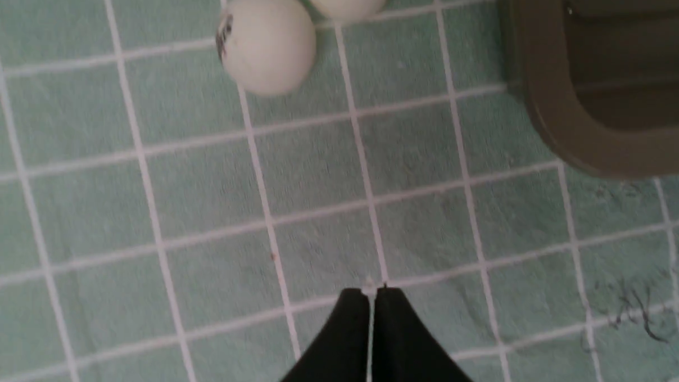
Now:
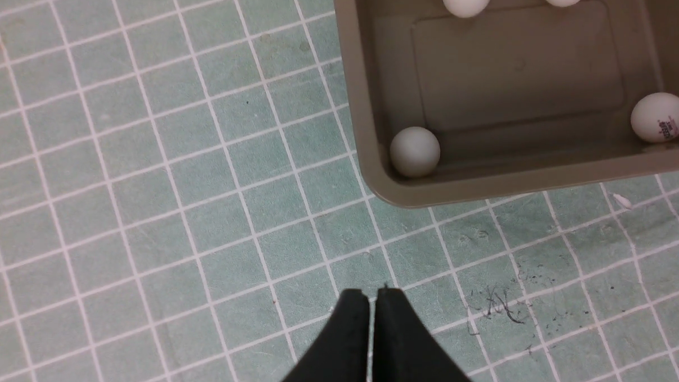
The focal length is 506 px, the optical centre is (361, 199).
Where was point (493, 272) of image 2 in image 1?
[637, 256]
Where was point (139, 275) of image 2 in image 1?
[28, 174]
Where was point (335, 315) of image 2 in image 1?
on the gripper
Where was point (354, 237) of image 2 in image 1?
[424, 166]
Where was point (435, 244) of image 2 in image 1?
[554, 195]
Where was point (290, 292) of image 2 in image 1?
[303, 245]
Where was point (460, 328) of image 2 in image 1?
[570, 339]
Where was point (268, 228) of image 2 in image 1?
[279, 129]
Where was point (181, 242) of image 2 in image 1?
[116, 129]
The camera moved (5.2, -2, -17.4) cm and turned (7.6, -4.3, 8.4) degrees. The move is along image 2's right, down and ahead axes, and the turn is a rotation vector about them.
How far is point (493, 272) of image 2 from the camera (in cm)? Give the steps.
In image 1: (637, 256)
Lens distortion: small
Without the rotation = (637, 256) rotated by (-7.6, 4.3, -8.4) degrees = (705, 282)
Disparity in x = 705 - 493 = 212 px
Pixels from centre = 705 - 361 = 344 px
Depth = (focal length * move right - pixels from centre * move ahead) / disparity = (506 * 5.2 - 344 * (-17.4)) / 212 = (2631.2 - (-5985.6)) / 212 = 8616.8 / 212 = 40.6 cm
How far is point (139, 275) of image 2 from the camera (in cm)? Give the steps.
In image 1: (28, 174)
Lens distortion: small
Without the rotation = (28, 174) rotated by (-7.6, 4.3, -8.4) degrees = (82, 285)
Disparity in x = 82 - 139 = -57 px
Pixels from centre = 82 - 361 = -279 px
Depth = (focal length * move right - pixels from centre * move ahead) / disparity = (506 * 5.2 - (-279) * (-17.4)) / (-57) = (2631.2 - 4854.6) / (-57) = -2223.4 / (-57) = 39.0 cm
